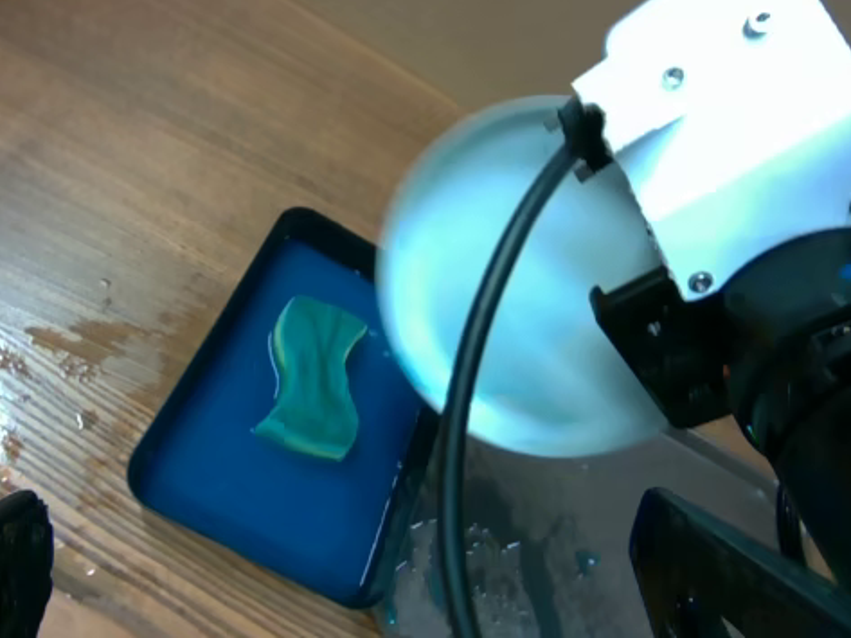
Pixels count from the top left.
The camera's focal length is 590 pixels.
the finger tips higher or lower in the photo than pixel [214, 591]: higher
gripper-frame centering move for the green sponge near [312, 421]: left: 0.021 m, down: 0.178 m
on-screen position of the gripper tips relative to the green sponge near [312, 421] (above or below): below
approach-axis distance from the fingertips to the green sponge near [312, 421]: 0.270 m
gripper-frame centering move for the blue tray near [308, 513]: left: 0.024 m, down: 0.236 m
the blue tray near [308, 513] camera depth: 0.414 m
